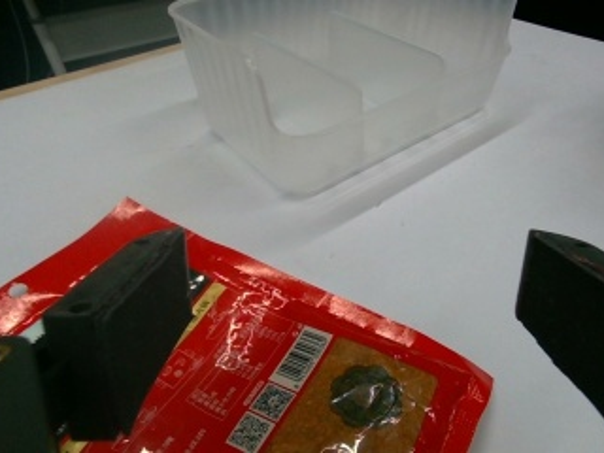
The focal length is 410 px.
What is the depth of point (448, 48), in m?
0.363
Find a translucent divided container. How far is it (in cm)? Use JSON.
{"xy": [333, 80], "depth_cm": 25.8}
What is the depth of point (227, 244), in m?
0.241
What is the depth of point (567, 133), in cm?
32.7
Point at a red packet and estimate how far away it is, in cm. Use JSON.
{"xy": [297, 374], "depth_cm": 17.4}
